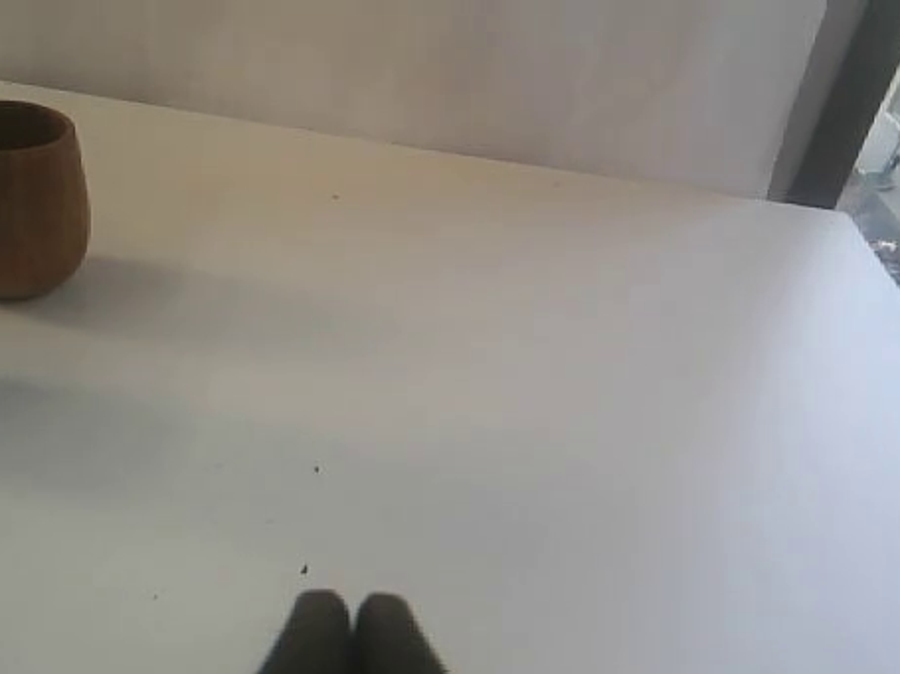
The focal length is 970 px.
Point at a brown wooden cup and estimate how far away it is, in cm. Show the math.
Position in the image: (24, 172)
Edge pixels: (28, 103), (28, 297)
Size in pixels = 297 − 103 = 194 px
Actual size ≈ 9.1 cm
Distance from the camera = focal length × actual size / size in pixels = 970 × 9.1 / 194 = 45.5 cm
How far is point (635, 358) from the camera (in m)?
0.485
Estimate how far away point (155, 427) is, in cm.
39.2
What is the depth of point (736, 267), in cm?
59.0
